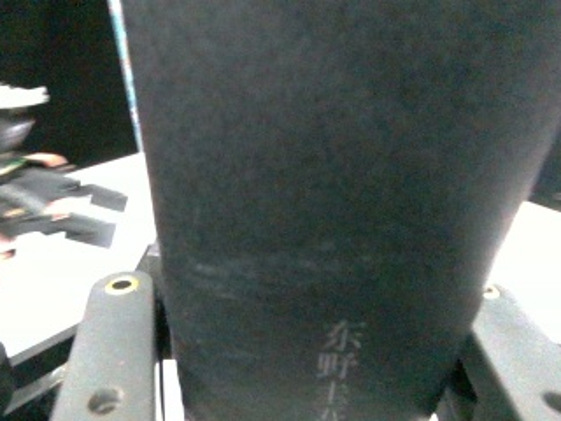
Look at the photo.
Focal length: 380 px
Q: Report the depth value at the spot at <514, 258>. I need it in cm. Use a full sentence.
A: The camera sees the spot at <514, 258> at a depth of 39.1 centimeters.
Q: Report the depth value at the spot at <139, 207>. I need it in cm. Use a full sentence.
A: The camera sees the spot at <139, 207> at a depth of 42.7 centimeters.
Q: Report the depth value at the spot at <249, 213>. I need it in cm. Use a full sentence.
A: The camera sees the spot at <249, 213> at a depth of 4.9 centimeters.
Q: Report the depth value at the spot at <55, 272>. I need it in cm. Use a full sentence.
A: The camera sees the spot at <55, 272> at a depth of 32.7 centimeters.
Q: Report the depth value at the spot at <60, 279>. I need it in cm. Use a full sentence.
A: The camera sees the spot at <60, 279> at a depth of 32.0 centimeters.
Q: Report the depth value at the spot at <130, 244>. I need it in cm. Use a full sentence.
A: The camera sees the spot at <130, 244> at a depth of 36.8 centimeters.
